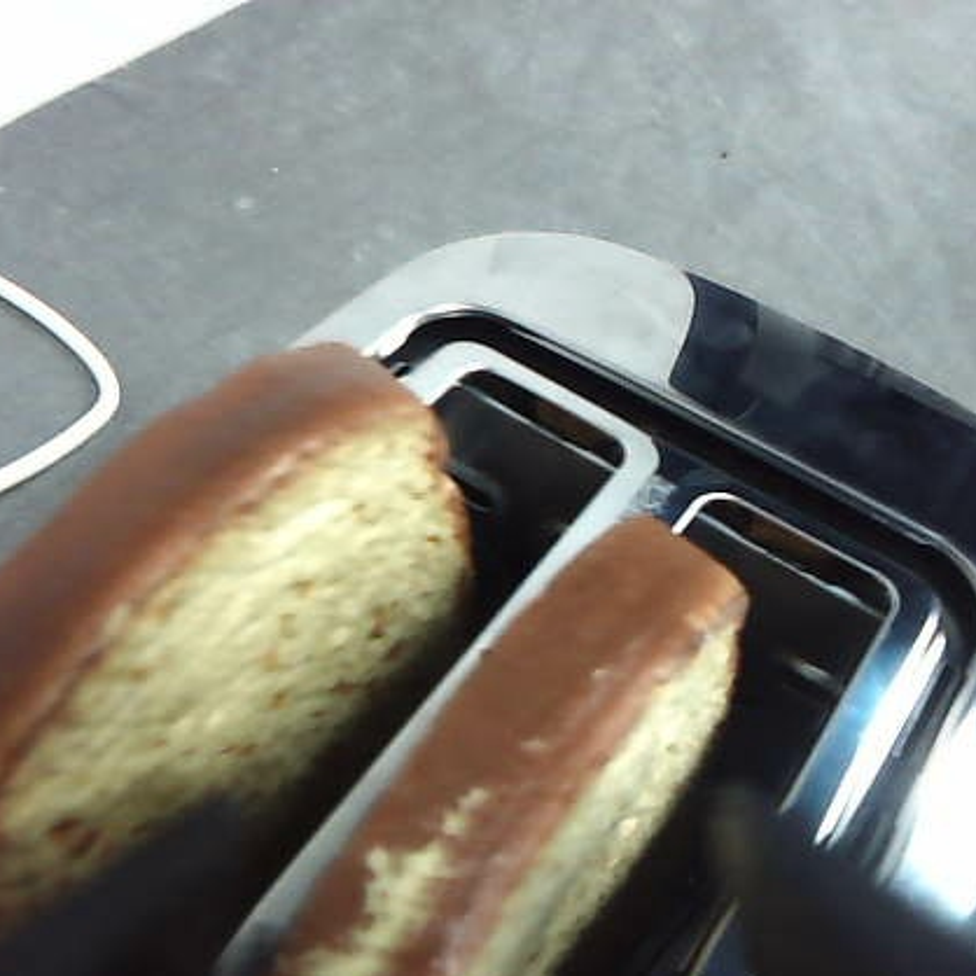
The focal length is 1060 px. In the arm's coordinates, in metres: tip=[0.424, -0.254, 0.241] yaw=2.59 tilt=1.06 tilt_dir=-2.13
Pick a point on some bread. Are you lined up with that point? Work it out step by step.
Bread: at (538, 820)
Spot straight below the gripper: (490, 816)
Offset right in the image ≈ 0.004 m
Offset up in the image ≈ -0.007 m
Image right, in the arm's axes = (cos(yaw), sin(yaw)) = (cos(2.59), sin(2.59)) = (-0.852, 0.524)
Image up, in the arm's axes = (-sin(yaw), cos(yaw)) = (-0.524, -0.852)
Move = offset right * image right + offset up * image up = 0.004 * (-0.852, 0.524) + (-0.007) * (-0.524, -0.852) = (0.000, 0.008) m
New position = tip + move = (0.424, -0.254) + (0.000, 0.008) = (0.424, -0.246) m
Length of the move = sqrt(0.000^2 + 0.008^2) = 0.008 m
Lined up (within 0.02 m)? 0.008 < 0.02, so yes
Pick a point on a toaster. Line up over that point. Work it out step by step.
Toaster: at (886, 468)
Spot straight below the gripper: (490, 816)
Offset right in the image ≈ 0.075 m
Offset up in the image ≈ 0.084 m
Image right, in the arm's axes = (cos(yaw), sin(yaw)) = (cos(2.59), sin(2.59)) = (-0.852, 0.524)
Image up, in the arm's axes = (-sin(yaw), cos(yaw)) = (-0.524, -0.852)
Move = offset right * image right + offset up * image up = 0.075 * (-0.852, 0.524) + 0.084 * (-0.524, -0.852) = (-0.108, -0.032) m
New position = tip + move = (0.424, -0.254) + (-0.108, -0.032) = (0.316, -0.286) m
Length of the move = sqrt((-0.108)^2 + (-0.032)^2) = 0.113 m
Lined up already (within 0.02 m)? 0.113 >= 0.02, so no
